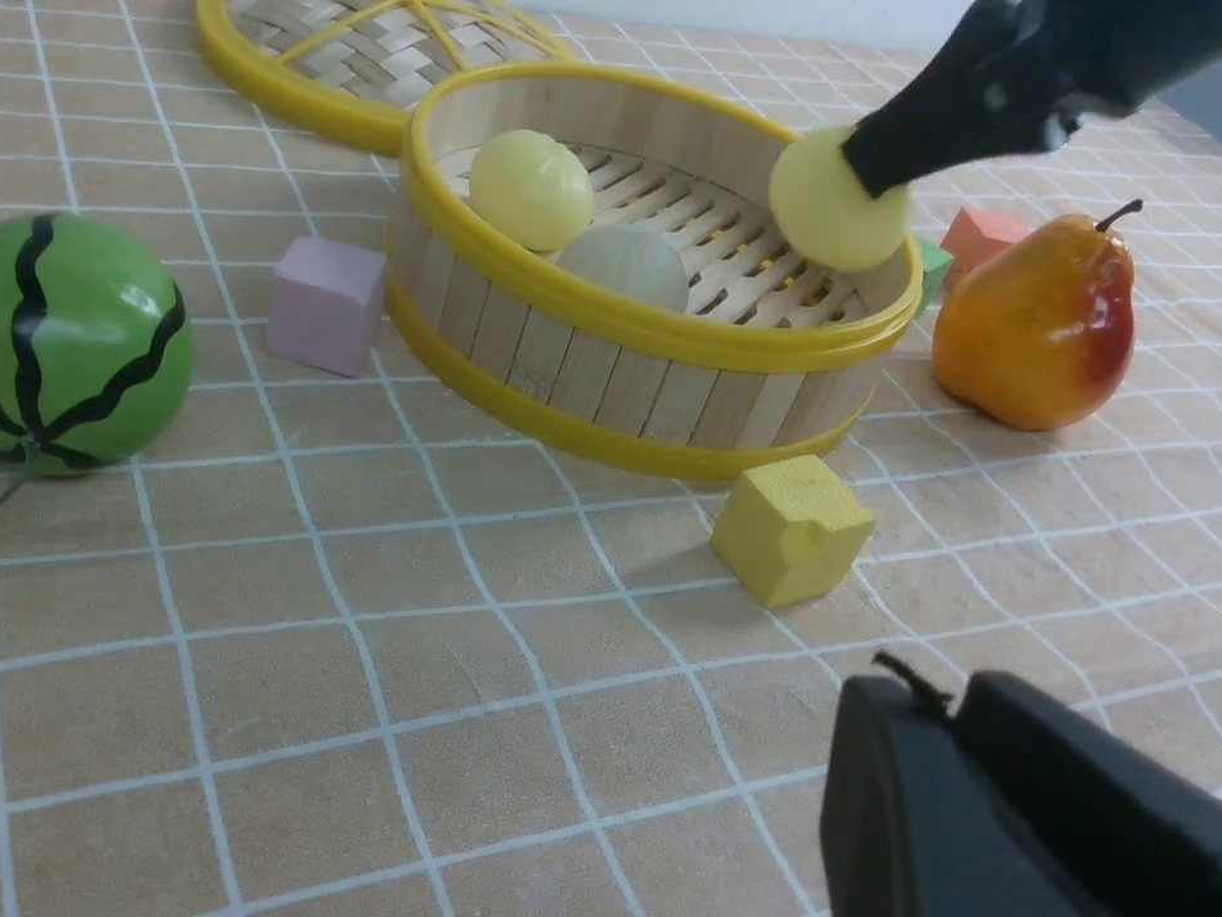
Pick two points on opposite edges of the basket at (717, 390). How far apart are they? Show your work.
Actual span ≈ 19.5 cm
Edge pixels: (399, 197), (889, 352)
Span in the image = √((889 - 399)² + (352 - 197)²) = 514 px
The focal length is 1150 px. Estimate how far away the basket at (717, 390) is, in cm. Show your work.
Distance from the camera = focal length × actual span / span in the image = 1150 × 19.5 / 514 = 43.6 cm
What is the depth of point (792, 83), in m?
0.820
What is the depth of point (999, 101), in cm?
37.6
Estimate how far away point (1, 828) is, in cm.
27.1
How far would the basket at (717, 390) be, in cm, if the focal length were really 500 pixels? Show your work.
Distance from the camera = focal length × actual span / span in the image = 500 × 19.5 / 514 = 19.0 cm
